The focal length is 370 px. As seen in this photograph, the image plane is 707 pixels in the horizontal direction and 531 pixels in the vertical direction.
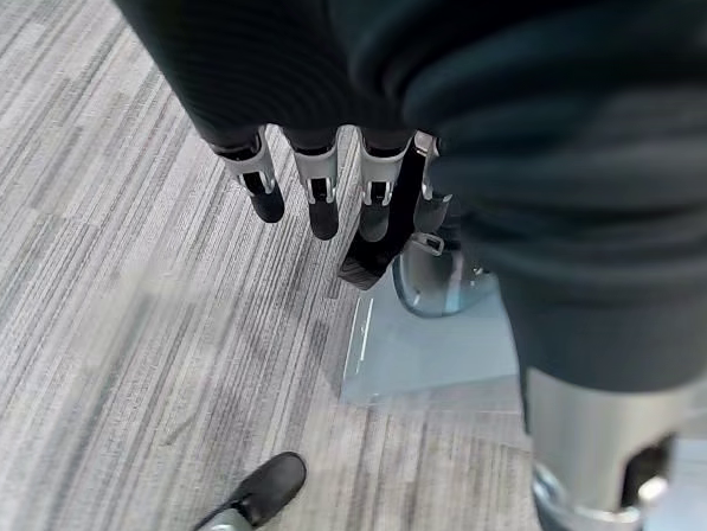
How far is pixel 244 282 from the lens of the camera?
0.628 meters

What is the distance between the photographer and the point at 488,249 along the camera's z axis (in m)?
0.057

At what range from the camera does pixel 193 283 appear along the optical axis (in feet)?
2.004

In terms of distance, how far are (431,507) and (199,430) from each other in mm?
381

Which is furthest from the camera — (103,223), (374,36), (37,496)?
(103,223)

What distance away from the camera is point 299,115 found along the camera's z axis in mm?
90

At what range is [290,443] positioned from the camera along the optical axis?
560mm

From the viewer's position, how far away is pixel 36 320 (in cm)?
54.6

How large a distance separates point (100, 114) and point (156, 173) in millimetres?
161

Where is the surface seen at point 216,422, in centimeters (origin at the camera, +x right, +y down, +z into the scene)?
(-20.8, 23.8, 54.8)

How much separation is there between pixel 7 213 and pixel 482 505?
2.967 feet

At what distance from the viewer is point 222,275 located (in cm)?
62.4

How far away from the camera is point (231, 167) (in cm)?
15.4

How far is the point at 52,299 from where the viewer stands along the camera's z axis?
0.562 m

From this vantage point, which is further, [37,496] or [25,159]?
[25,159]

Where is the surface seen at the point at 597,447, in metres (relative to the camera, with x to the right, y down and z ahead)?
(0.041, 0.030, 0.060)

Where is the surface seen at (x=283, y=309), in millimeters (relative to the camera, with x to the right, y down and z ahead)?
(-120, 76, 625)

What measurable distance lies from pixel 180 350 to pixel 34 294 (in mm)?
232

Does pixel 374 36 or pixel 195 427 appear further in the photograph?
pixel 195 427

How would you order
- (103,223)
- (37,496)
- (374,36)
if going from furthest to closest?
1. (103,223)
2. (37,496)
3. (374,36)

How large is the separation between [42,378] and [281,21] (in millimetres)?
668

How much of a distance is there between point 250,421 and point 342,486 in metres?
0.175

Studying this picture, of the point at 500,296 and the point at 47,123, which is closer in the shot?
the point at 500,296
